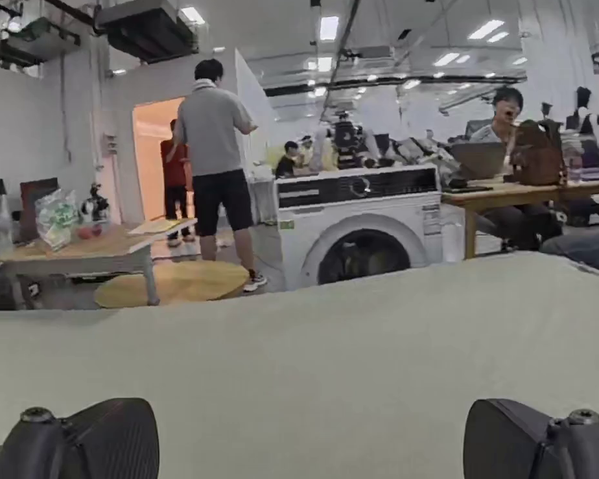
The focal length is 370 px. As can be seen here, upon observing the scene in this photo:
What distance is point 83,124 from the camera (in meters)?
5.252

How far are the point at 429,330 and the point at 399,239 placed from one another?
2.240ft

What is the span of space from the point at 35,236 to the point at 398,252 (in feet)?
4.900

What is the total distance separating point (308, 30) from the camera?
7119mm

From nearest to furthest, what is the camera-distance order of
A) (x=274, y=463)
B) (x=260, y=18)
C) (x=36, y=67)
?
(x=274, y=463) → (x=36, y=67) → (x=260, y=18)

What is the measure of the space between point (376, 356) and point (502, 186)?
1.087m

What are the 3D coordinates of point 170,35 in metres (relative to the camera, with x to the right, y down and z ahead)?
(-2.002, -3.110, 4.892)

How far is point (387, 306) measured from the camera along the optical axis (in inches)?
30.87

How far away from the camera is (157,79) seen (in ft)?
19.063

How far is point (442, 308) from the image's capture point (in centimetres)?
72.1

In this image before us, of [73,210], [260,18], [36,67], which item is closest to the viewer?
[73,210]

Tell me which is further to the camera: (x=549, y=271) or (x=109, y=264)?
(x=109, y=264)

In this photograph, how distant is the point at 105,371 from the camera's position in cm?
60.3

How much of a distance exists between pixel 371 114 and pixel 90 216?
6.113 metres

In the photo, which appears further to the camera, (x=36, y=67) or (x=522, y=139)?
(x=36, y=67)

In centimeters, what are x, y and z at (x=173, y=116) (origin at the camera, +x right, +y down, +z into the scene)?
(-222.8, -215.9, 603.0)

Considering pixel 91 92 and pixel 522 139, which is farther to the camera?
pixel 91 92

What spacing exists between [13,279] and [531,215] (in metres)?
2.718

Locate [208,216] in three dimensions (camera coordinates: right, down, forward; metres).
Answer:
(-0.656, -0.167, 2.601)

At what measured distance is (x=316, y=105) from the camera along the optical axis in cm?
752.5

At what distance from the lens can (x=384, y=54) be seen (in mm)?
7440

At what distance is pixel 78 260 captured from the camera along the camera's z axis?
1.048 metres

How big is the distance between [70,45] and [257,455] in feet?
21.481
